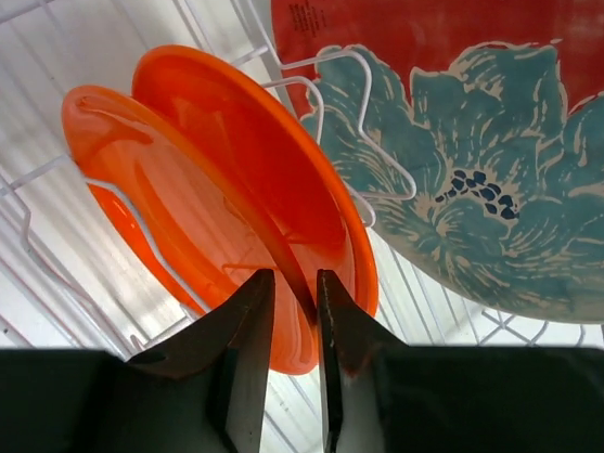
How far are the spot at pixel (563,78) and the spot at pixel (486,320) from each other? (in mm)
Around 297 millimetres.
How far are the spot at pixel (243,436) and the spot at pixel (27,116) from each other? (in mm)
Around 207 millimetres.
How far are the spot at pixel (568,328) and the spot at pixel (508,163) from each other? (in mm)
Around 362 millimetres.
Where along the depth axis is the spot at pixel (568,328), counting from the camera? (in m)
I'd say 0.450 metres.
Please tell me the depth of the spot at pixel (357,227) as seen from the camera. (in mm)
The camera is 137 millimetres from the spot at pixel (357,227).
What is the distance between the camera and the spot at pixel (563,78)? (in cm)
Roughly 14.4 centimetres from the viewpoint.
